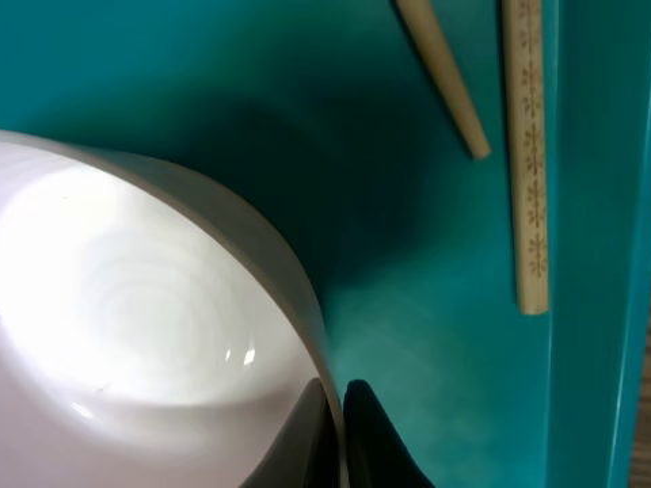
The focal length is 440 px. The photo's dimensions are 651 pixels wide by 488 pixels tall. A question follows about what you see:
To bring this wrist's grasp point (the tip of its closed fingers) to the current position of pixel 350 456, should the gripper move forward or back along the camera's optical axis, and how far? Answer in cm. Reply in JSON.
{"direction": "back", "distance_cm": 2.1}

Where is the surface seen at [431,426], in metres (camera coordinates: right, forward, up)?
(0.031, 0.128, -0.054)

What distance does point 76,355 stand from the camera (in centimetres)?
12.8

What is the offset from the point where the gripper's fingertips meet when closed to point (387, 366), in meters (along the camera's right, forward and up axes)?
(0.015, 0.028, 0.000)

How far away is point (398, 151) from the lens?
0.337ft

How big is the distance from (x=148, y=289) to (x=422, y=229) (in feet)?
0.242

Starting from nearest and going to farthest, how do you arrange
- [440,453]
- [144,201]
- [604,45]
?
[604,45] → [144,201] → [440,453]

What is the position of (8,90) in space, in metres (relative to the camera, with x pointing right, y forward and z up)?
(-0.076, 0.107, 0.037)

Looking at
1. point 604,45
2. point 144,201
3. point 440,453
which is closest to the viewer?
point 604,45

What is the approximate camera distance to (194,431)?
132mm

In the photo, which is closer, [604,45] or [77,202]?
[604,45]

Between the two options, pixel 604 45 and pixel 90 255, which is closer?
pixel 604 45

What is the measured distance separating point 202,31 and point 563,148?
8.5 cm

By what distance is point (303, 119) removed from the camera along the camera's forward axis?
0.336 feet

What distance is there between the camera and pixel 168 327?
0.403ft

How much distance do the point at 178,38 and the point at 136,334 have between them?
78mm

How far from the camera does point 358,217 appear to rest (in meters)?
0.109

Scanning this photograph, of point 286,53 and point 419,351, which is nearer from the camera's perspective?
point 286,53

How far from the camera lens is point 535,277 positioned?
0.107m

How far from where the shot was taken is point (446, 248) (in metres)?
0.109

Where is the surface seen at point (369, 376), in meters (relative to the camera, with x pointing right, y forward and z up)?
(0.013, 0.125, -0.038)

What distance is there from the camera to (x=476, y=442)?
12.9cm

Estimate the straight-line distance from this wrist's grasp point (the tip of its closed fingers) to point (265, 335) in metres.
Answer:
0.032

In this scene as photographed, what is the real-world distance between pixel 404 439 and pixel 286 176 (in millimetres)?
85

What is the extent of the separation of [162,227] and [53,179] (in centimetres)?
2.7

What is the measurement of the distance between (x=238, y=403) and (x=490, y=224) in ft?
0.281

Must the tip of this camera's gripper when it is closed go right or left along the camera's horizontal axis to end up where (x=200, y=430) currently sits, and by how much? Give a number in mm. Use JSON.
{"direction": "left", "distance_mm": 40}
